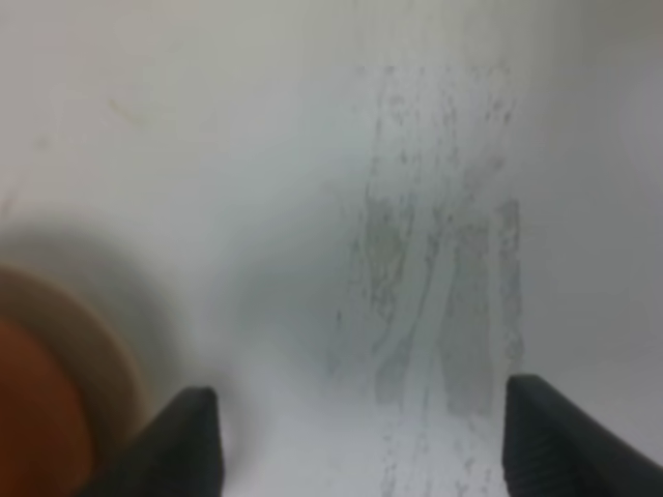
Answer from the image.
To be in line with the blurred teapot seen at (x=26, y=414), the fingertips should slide 7.8cm to the left.
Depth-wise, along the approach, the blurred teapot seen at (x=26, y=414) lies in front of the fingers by 3.5cm.
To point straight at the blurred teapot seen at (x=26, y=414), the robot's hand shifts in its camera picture down.
